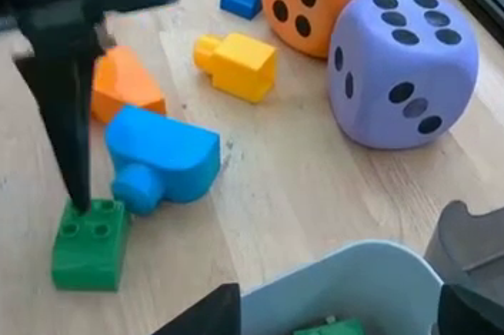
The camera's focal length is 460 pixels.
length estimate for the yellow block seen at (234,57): 58 mm
